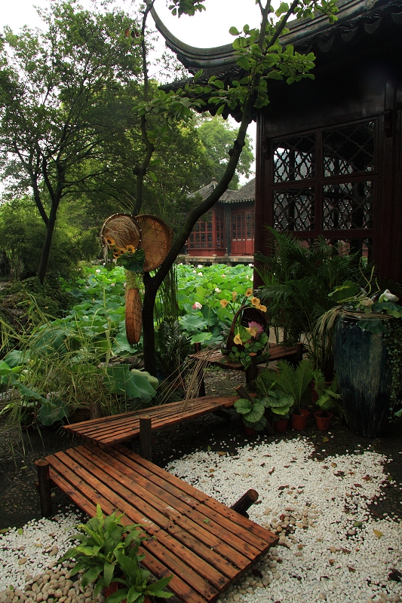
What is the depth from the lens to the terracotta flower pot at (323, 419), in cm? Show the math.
Opposite edges: (322, 410), (322, 431)
Real size parallel to the image plane ~ 15.1 cm
Apparent size = 431 - 410 = 21 px
Focal length ~ 440 px
Depth = focal length * real size / apparent size = 440 * 15.1 / 21 = 316.4 cm
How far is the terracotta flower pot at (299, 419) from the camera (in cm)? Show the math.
Opposite edges: (300, 409), (300, 431)
Real size parallel to the image plane ~ 16.3 cm
Apparent size = 431 - 409 = 22 px
Depth = focal length * real size / apparent size = 440 * 16.3 / 22 = 326.0 cm
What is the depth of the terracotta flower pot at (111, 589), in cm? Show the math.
Opposite edges: (103, 594), (118, 584)
Real size parallel to the image plane ~ 6.6 cm
Apparent size = sqrt((118 - 103)**2 + (594 - 584)**2) = 18 px
Depth = focal length * real size / apparent size = 440 * 6.6 / 18 = 161.3 cm
